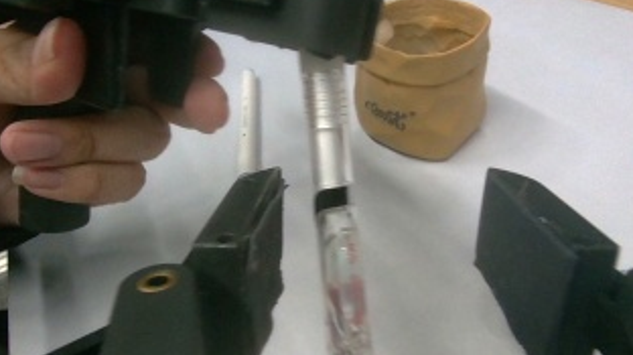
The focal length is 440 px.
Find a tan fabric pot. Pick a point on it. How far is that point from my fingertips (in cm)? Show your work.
Where the fingertips would meet: pixel (373, 206), depth ≈ 11.2 cm
Tan fabric pot: pixel (420, 76), depth ≈ 23.5 cm
Ahead = object depth − fingertip depth = 23.5 − 11.2 = 12.3 cm
Right of the fingertips ≈ 3.5 cm
Down from the fingertips ≈ -6.2 cm
Straight-line distance = √(ahead² + right² + down²) = √(12.3² + 3.5² + (-6.2)²) = 14.2 cm
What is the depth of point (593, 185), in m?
0.245
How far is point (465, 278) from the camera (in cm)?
21.7
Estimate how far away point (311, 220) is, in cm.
26.3
